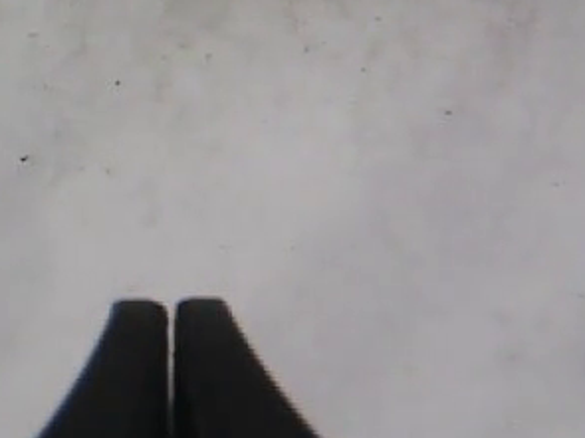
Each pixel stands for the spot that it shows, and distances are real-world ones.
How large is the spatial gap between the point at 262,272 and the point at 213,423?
0.214 m

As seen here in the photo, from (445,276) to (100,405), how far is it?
19.9 centimetres

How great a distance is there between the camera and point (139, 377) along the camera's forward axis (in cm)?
9.6

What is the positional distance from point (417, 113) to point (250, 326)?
0.082 m

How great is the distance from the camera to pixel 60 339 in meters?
0.332

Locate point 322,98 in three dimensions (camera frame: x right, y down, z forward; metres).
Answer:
(0.009, -0.038, 0.303)

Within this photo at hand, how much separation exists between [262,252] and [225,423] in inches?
8.48

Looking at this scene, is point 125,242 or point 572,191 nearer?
point 572,191

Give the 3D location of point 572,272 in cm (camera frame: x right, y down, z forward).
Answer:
(7.1, 1.3, 26.7)

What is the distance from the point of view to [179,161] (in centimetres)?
32.2

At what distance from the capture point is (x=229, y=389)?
0.309ft

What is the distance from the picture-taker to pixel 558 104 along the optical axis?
27.3 centimetres

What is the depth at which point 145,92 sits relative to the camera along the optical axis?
1.087 feet

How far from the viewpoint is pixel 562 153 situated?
271 millimetres

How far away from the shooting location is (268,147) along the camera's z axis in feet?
1.012

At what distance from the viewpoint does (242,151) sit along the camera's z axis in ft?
1.024

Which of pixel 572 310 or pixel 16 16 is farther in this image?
pixel 16 16

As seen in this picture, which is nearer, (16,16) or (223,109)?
(223,109)

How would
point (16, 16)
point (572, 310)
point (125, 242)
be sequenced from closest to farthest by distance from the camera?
point (572, 310), point (125, 242), point (16, 16)

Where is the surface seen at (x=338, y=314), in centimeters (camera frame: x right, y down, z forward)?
(1.3, 2.7, 29.2)

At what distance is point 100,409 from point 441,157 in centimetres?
20.7

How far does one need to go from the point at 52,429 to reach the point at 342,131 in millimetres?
220

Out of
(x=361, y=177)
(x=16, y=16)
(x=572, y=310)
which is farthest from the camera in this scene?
(x=16, y=16)
